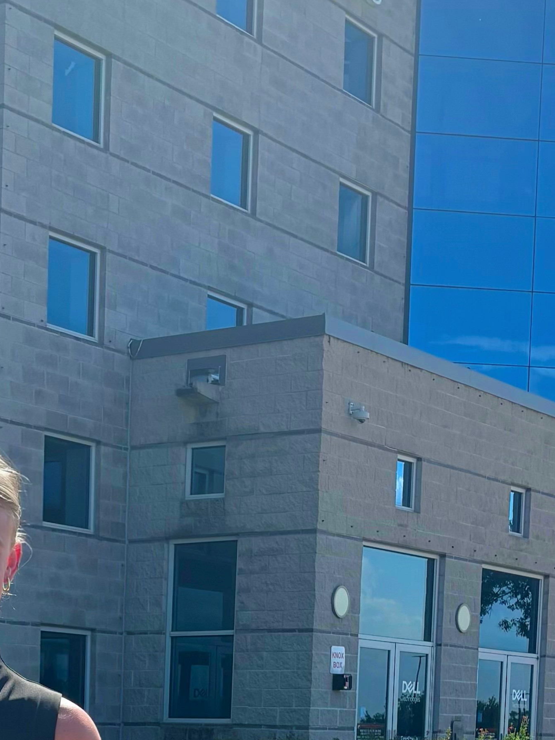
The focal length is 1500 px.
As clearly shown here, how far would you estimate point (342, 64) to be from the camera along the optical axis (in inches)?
1094

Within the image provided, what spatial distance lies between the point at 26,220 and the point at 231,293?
4.84m

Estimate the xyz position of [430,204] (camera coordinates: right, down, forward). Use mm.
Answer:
(3403, -3681, 34384)

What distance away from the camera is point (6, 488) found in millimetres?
2883

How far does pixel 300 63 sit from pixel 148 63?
429cm

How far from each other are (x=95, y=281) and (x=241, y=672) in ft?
19.6

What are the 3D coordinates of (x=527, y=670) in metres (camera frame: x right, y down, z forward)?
(4.00, 4.81, 24.13)

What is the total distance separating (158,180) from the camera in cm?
2291

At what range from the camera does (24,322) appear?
66.1 feet

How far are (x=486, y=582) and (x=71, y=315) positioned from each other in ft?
25.1

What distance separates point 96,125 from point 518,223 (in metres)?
16.0

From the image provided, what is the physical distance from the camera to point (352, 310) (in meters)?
27.8

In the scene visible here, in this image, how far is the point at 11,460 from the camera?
20940 mm

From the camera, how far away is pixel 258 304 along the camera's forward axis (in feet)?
81.9

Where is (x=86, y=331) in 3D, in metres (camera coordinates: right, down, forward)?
(-2.72, -0.56, 21.42)

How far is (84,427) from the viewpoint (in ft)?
68.5

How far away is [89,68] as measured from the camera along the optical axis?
22.1 metres

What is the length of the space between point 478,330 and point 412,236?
2.64 m
